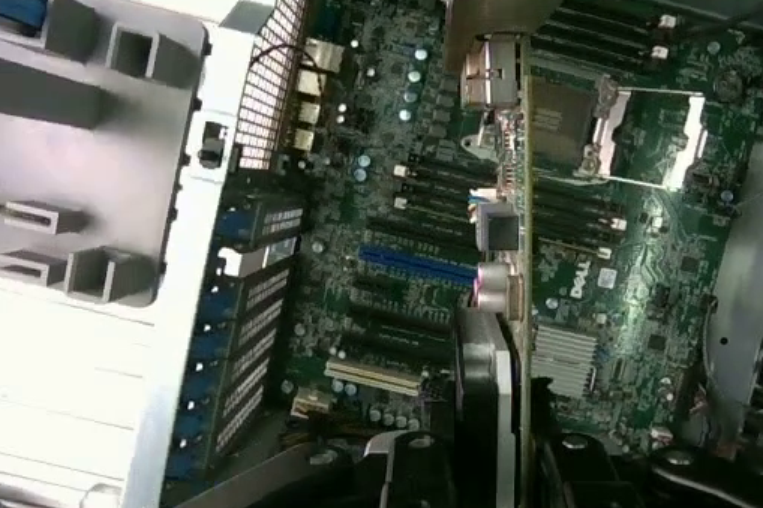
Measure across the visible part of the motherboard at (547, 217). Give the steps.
Physical span ≈ 29.4 cm
Edge pixels: (302, 173), (723, 249)
Span in pixels = √((723 - 302)² + (249 - 173)²) = 428 px
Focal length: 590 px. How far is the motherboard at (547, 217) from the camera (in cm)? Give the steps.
Distance from the camera = focal length · physical span / span in pixels = 590 · 29.4 / 428 = 40.5 cm
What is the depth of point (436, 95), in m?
0.396
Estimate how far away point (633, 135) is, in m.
0.401
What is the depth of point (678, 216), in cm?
40.6
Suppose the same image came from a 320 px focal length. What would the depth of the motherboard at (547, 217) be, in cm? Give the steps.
Distance from the camera = focal length · physical span / span in pixels = 320 · 29.4 / 428 = 22.0 cm
